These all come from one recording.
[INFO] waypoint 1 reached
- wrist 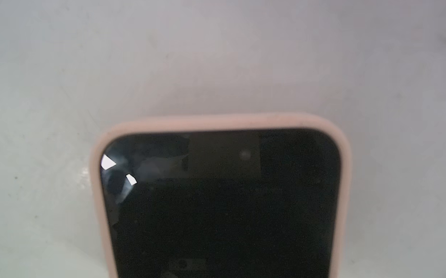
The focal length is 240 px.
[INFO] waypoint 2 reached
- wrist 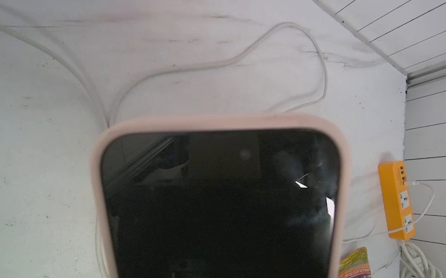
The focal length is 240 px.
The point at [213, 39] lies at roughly 36.5 centimeters from the camera.
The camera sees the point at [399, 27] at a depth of 56.7 centimeters.
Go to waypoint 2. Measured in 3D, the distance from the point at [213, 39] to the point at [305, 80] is 19.3 centimeters.
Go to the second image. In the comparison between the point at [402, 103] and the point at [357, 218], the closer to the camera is the point at [357, 218].
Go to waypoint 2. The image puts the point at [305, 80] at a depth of 46.2 centimeters.
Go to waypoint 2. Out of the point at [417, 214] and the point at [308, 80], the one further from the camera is the point at [417, 214].
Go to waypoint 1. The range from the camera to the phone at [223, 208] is 7.1 centimeters.
